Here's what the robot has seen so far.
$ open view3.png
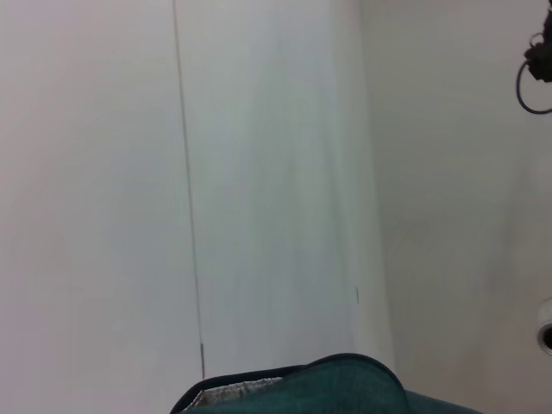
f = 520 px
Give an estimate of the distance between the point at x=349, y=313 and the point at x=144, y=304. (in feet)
2.4 ft.
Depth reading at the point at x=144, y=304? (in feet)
1.8 ft.
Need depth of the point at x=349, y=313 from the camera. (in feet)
3.9 ft.
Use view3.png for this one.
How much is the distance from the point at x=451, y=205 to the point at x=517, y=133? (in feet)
0.8 ft.
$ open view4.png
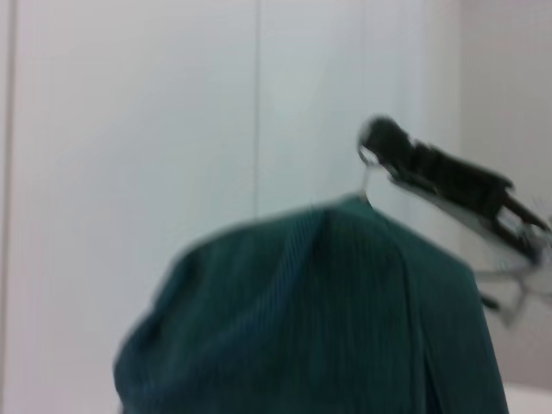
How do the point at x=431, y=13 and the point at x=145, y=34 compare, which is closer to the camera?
The point at x=145, y=34.
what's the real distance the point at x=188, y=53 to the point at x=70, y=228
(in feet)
0.8 ft.
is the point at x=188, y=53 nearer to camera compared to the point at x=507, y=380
Yes.
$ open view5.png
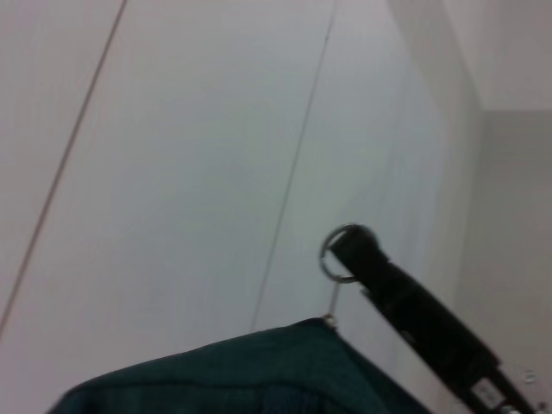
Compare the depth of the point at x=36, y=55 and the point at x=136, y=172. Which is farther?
The point at x=136, y=172.
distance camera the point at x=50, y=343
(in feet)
1.5 ft.
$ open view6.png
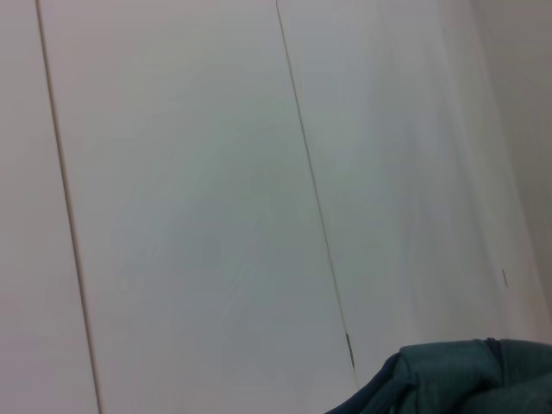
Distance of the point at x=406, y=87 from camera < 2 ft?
No.
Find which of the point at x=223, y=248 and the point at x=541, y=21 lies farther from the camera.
The point at x=541, y=21.
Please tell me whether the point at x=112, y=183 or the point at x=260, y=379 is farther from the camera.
The point at x=260, y=379.
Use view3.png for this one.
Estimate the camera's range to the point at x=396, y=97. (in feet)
5.0 ft.
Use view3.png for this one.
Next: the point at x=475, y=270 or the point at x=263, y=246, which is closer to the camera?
The point at x=263, y=246.
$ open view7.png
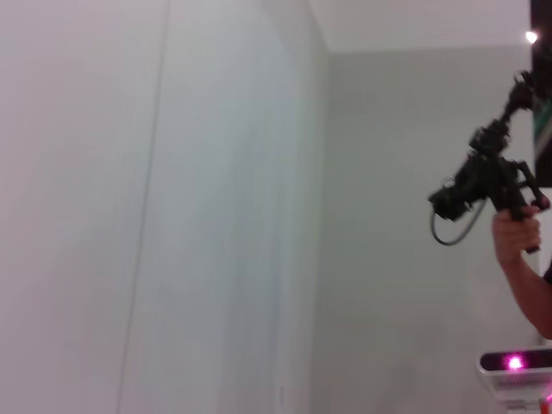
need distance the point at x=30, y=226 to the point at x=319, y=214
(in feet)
3.8 ft.
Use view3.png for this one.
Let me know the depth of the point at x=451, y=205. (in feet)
4.8 ft.
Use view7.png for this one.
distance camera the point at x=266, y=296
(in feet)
3.6 ft.
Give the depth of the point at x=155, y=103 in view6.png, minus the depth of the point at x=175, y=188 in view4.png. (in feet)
-0.4 ft.
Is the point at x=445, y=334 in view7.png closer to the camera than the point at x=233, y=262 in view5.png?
No.
